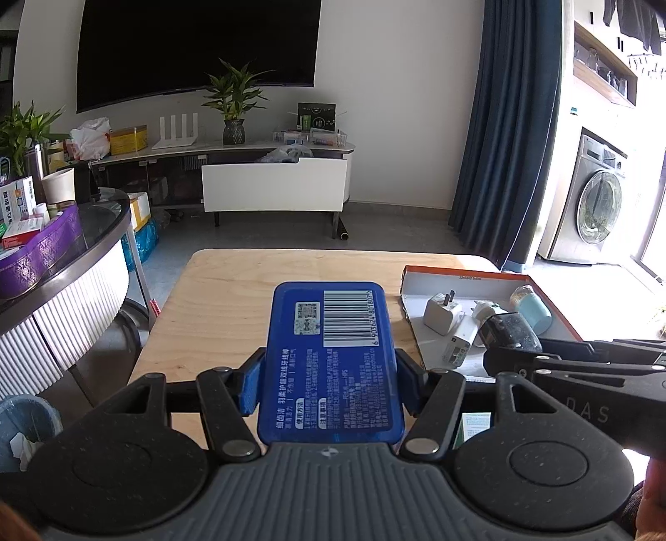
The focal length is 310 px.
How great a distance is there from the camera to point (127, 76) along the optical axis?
1.058m

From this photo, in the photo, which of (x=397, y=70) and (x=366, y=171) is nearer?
(x=397, y=70)

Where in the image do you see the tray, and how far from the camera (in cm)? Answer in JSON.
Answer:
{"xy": [465, 276], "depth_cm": 42.5}

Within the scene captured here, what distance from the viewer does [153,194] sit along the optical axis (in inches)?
48.40

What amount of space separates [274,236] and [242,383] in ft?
4.466

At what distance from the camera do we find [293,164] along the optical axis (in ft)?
3.678

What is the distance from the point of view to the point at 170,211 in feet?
4.791

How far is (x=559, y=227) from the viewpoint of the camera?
1.402m

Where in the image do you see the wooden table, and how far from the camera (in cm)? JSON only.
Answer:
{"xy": [233, 308], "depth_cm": 38.6}

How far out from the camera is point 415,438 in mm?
63

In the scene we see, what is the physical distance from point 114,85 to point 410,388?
1.880 m

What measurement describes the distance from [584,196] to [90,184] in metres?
2.164

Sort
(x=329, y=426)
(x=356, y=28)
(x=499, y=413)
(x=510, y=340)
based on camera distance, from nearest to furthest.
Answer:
(x=499, y=413), (x=329, y=426), (x=510, y=340), (x=356, y=28)

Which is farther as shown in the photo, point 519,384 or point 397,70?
point 397,70

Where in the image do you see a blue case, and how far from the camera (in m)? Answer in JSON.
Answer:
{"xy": [330, 357], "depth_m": 0.119}

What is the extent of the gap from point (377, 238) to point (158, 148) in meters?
1.191

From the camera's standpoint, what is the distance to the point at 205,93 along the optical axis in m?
1.227

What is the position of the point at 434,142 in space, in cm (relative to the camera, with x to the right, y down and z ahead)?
(55.2, -79.1, 151.5)

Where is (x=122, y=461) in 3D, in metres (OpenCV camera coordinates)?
(-0.045, 0.037, 0.046)

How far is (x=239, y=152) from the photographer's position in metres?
1.176
